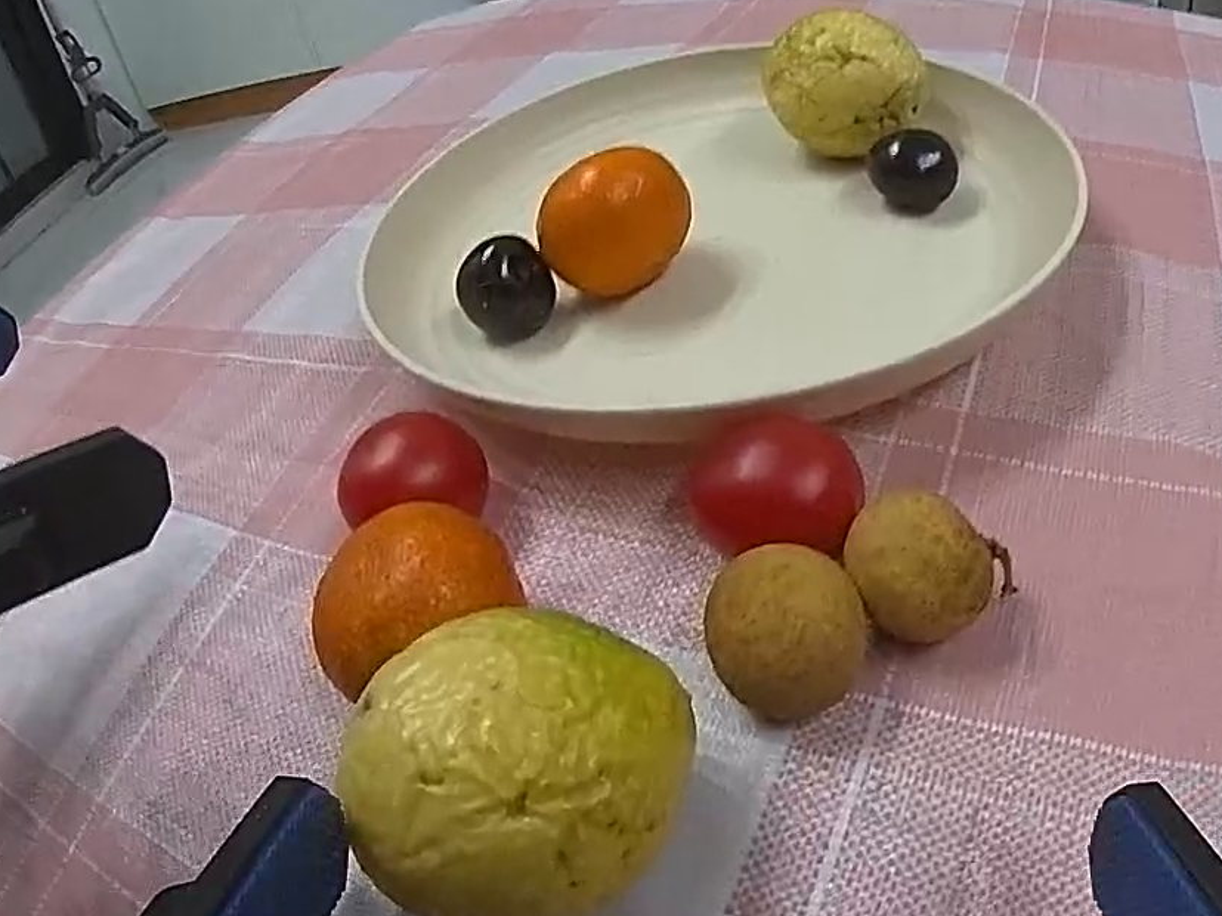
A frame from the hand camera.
Vertical direction in the photo, the yellow guava at <845, 86> to the dark plum: down.
The photo shows the loose yellow-green guava at <513, 770>, relative to the yellow guava at <845, 86>, on the left.
Toward the loose yellow-green guava at <513, 770>, the dark plum at <507, 288> needs a camera-frame move of 3 centimetres to the right, 10 centimetres down and 12 centimetres back.
The position of the yellow guava at <845, 86>, relative to the orange at <410, 594> in the camera's left/right, up/down and forward/back directions, is 9 centimetres to the right, 15 centimetres up and 10 centimetres forward.
